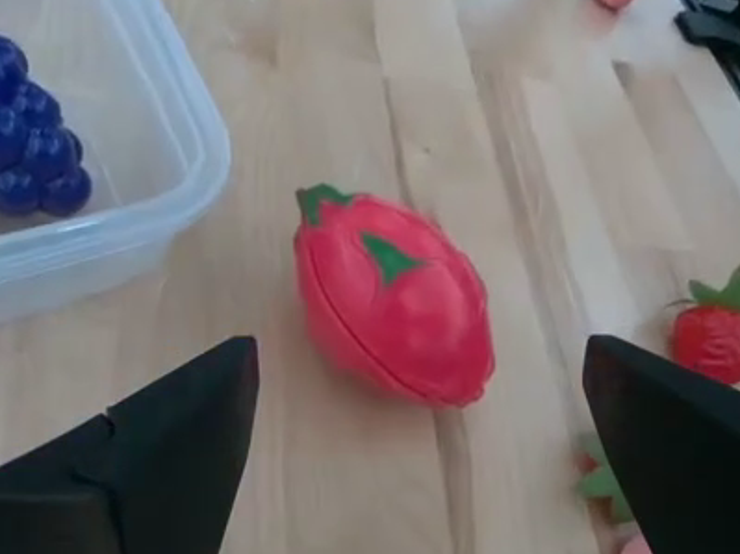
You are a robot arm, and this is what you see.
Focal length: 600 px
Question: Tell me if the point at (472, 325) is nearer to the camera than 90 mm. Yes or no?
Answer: no

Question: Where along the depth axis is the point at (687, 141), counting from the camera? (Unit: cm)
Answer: roughly 31.9 cm

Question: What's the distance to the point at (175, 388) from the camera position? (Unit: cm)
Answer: roughly 8.3 cm

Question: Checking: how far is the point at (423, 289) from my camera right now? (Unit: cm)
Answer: roughly 15.8 cm

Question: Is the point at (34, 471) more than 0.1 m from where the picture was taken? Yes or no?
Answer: no

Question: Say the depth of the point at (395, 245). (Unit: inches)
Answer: roughly 6.3 in

